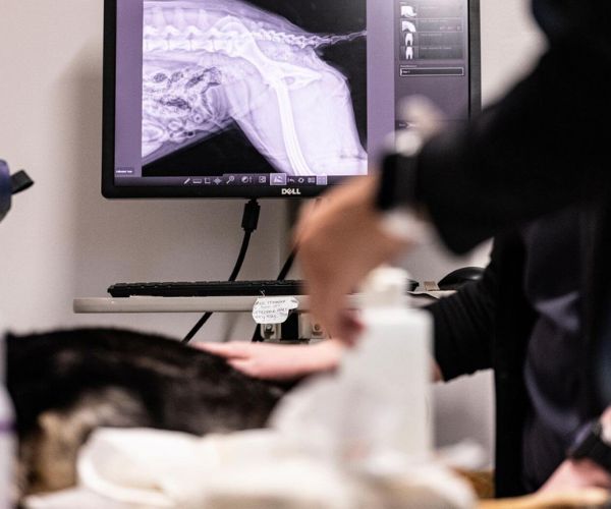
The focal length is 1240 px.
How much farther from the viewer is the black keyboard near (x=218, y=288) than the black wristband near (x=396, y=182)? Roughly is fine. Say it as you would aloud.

Seventy-seven centimetres.

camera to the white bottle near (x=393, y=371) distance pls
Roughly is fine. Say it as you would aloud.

One hundred centimetres.

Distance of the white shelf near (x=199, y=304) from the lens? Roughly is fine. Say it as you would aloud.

One hundred seventy-nine centimetres.

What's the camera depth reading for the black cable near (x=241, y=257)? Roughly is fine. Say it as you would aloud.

Two hundred six centimetres.

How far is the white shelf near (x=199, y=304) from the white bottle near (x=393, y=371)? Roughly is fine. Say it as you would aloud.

Eighty-two centimetres.

